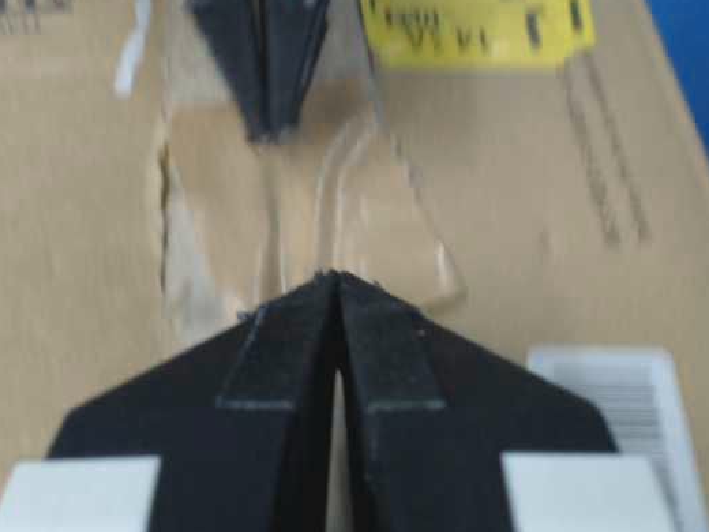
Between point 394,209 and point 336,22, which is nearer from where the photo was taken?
point 394,209

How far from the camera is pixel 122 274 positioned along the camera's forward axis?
187 millimetres

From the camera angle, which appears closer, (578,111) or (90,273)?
(90,273)

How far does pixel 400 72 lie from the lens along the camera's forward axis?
22.0 centimetres

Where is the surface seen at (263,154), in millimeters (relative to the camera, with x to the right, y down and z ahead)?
(-21, -25, 203)

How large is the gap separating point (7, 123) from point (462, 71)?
11.1cm

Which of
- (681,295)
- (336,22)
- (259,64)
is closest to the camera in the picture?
(259,64)

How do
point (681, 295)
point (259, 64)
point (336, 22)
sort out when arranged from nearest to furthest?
1. point (259, 64)
2. point (681, 295)
3. point (336, 22)

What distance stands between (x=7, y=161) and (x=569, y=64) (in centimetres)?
14.0

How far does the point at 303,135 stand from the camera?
0.206 metres

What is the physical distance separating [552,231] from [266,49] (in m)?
0.077

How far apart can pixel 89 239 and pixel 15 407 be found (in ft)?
0.132

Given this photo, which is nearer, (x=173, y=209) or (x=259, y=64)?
(x=259, y=64)

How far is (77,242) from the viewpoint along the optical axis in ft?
0.629

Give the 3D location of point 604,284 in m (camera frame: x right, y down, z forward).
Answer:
(0.054, 0.004, 0.191)

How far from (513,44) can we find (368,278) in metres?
0.083

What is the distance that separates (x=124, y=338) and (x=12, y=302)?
0.026 meters

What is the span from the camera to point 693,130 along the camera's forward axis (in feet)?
0.719

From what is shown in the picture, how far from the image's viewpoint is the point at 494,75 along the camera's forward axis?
0.223 meters

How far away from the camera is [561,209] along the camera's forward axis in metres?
0.202

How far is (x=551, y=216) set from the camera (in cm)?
20.1

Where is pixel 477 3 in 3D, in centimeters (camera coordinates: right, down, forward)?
(3.3, -7.0, 23.6)

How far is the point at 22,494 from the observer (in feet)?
0.221
